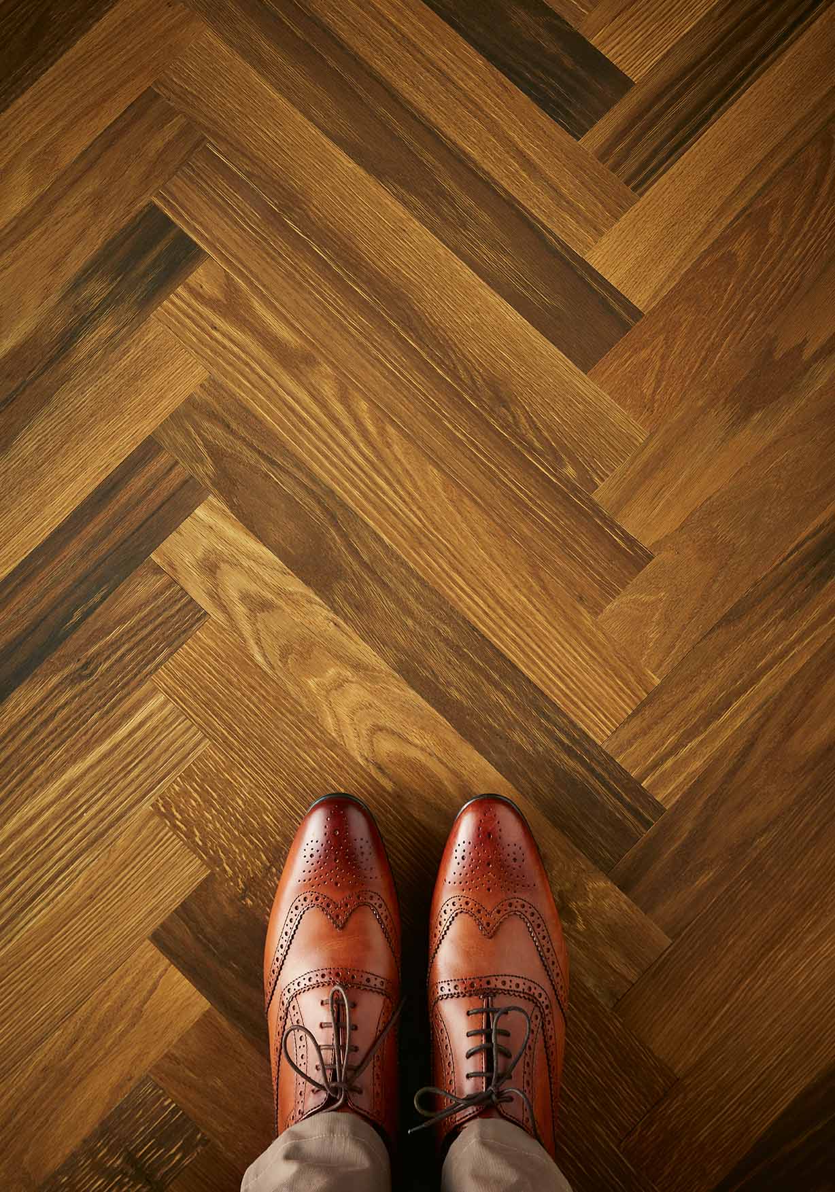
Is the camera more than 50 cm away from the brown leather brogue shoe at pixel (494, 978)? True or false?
true
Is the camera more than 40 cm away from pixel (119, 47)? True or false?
true
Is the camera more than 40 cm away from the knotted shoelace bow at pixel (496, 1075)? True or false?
true
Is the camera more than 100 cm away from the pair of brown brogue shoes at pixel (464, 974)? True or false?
false
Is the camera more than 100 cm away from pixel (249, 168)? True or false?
false
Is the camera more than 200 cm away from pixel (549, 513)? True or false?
false
